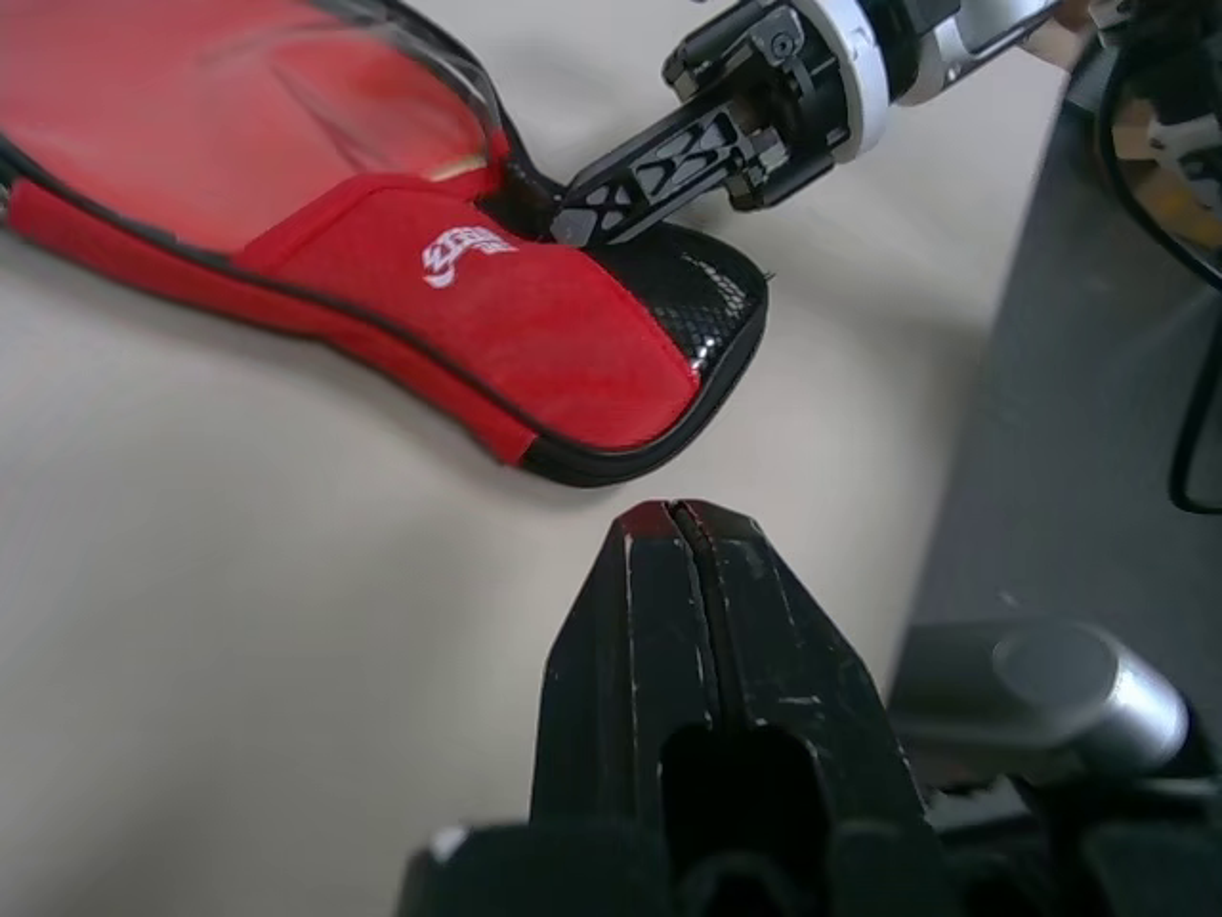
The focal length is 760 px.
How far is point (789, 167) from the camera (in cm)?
24.5
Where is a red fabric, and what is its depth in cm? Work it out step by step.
Pixel: (531, 316)
Edge pixels: (311, 206), (686, 405)
Apparent span = √((686 − 311)² + (405 − 206)²) = 425 px
Real span ≈ 12.5 cm
Depth = focal length × real span ÷ apparent span = 760 × 12.5 ÷ 425 = 22.4 cm
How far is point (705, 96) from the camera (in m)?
0.23
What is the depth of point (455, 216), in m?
0.23
